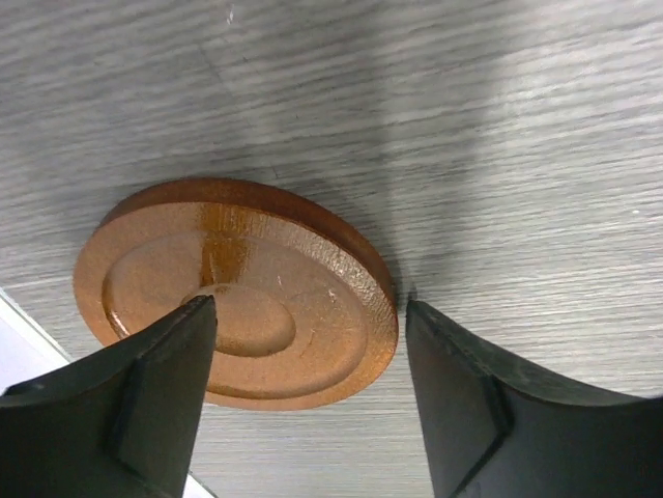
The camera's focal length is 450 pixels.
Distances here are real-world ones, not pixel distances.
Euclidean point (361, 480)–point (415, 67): 24.0cm
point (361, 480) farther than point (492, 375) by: 18.0cm
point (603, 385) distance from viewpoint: 17.8cm
